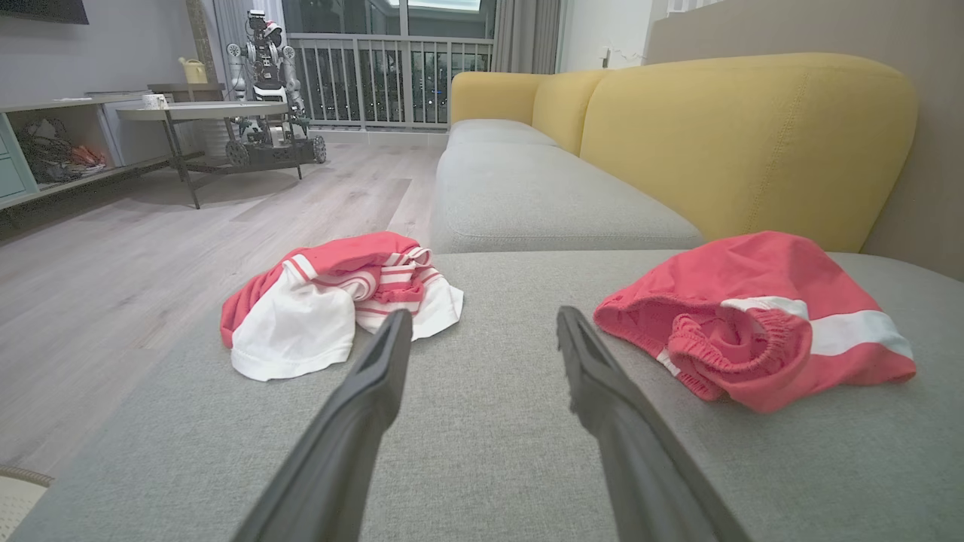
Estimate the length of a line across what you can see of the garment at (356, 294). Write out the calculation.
Actual size: about 21.2 cm
Opposite edges: (222, 335), (436, 270)
Apparent size = sqrt((436 - 222)^2 + (335 - 270)^2) = 224 px
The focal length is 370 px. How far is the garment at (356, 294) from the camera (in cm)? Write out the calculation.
Depth = focal length * actual size / apparent size = 370 * 21.2 / 224 = 35.0 cm
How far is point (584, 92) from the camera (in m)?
1.597
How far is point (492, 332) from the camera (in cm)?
34.0
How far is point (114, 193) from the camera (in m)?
2.009
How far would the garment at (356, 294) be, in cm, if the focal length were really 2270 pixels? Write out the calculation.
Depth = focal length * actual size / apparent size = 2270 * 21.2 / 224 = 214.8 cm
